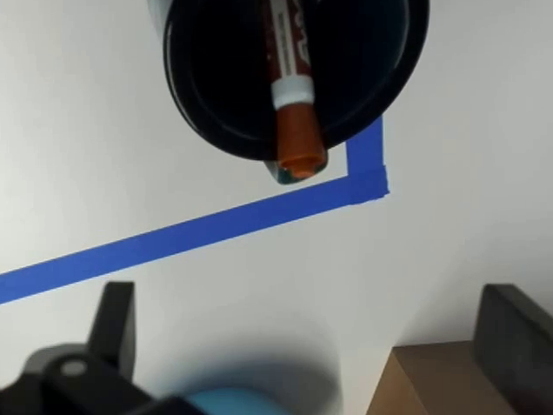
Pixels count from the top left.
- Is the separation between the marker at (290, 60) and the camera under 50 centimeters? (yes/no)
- yes
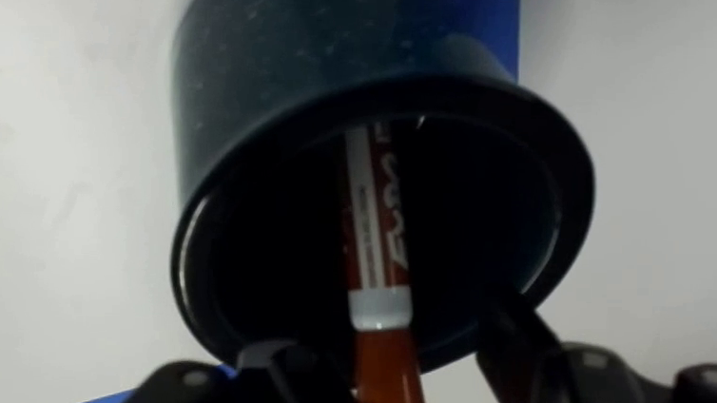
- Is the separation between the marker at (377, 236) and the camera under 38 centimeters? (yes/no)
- yes
